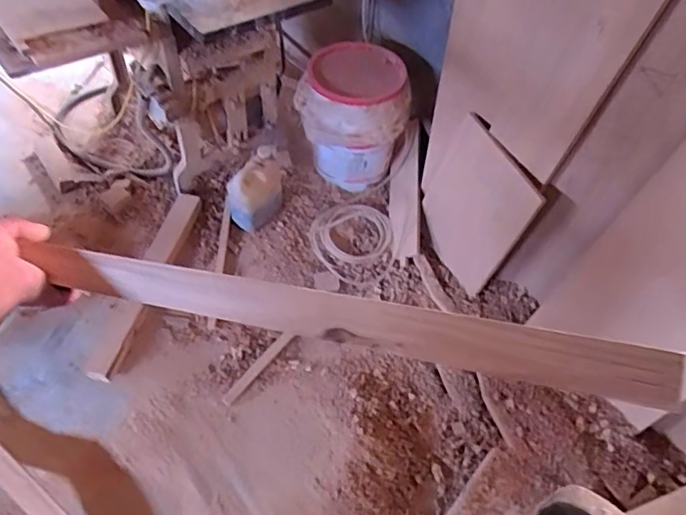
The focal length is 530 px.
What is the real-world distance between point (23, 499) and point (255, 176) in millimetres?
991

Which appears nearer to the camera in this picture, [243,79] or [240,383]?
[240,383]

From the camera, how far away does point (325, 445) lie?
1332 mm

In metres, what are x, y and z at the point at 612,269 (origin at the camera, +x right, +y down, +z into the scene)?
(0.679, 0.030, 1.343)

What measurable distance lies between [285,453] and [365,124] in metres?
0.971

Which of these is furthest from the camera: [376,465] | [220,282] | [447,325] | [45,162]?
[45,162]

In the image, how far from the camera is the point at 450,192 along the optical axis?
1679 millimetres

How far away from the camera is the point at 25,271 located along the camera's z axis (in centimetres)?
50.5

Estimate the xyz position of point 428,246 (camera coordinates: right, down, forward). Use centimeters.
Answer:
(28.1, -3.6, 176.0)

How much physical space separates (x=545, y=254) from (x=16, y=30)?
4.581 feet

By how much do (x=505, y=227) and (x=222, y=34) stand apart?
2.959 feet

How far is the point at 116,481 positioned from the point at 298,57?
6.041 ft

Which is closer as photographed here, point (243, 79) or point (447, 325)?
point (447, 325)

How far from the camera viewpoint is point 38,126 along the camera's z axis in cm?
195.5

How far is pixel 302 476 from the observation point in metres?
1.308

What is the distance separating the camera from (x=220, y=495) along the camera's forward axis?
130.1 cm

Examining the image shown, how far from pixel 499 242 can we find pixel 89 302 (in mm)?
1170

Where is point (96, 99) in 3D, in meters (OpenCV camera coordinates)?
(-0.970, -0.623, 2.096)

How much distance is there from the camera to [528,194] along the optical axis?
142.6 cm

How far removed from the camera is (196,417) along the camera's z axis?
54.78 inches

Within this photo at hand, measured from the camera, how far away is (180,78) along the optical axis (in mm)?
1468

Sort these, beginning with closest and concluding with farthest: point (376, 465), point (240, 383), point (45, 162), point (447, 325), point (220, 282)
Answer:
point (447, 325) < point (220, 282) < point (376, 465) < point (240, 383) < point (45, 162)

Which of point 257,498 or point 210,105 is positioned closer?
point 257,498
